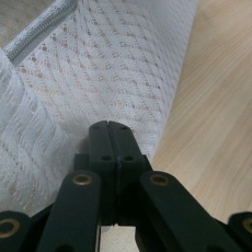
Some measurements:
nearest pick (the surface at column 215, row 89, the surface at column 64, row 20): The surface at column 64, row 20
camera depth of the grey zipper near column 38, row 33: 0.110 m
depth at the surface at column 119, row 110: 0.114 m
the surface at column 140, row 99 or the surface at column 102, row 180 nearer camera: The surface at column 102, row 180
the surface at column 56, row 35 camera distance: 0.101 m
